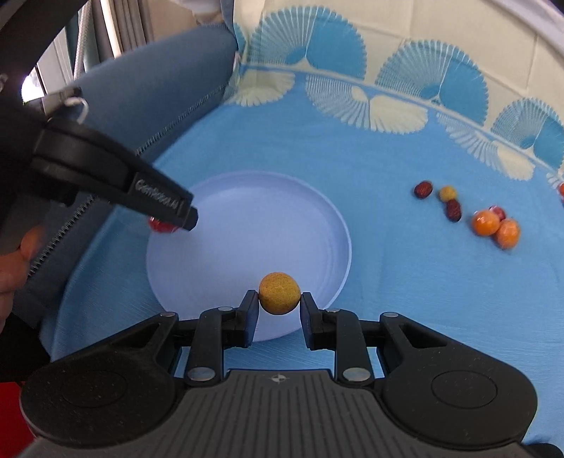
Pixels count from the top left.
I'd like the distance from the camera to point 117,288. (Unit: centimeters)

23.3

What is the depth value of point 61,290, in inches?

8.3

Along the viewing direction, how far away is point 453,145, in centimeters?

40.9

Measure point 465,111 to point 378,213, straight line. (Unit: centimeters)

41.7

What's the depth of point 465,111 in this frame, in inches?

17.3

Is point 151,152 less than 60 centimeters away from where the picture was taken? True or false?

True

